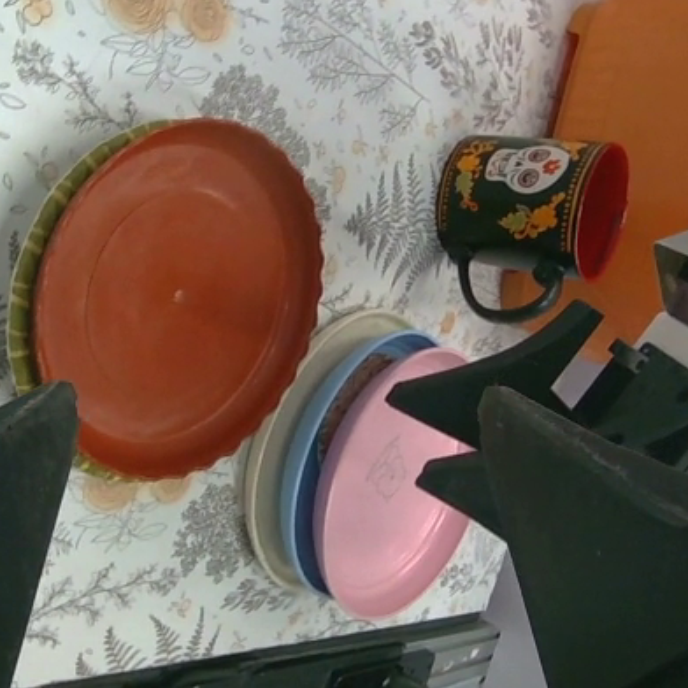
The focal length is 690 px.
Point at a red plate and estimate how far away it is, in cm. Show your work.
Location: (178, 286)
Opposite edges: (118, 473), (235, 123)
Span in the image = √((235 - 118)² + (473 - 123)²) = 369 px
Real span ≈ 17.0 cm
Distance = focal length · real span / span in the image = 690 · 17.0 / 369 = 31.8 cm
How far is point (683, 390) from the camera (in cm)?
28.4
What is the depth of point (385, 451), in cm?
49.4
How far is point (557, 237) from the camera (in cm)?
47.8
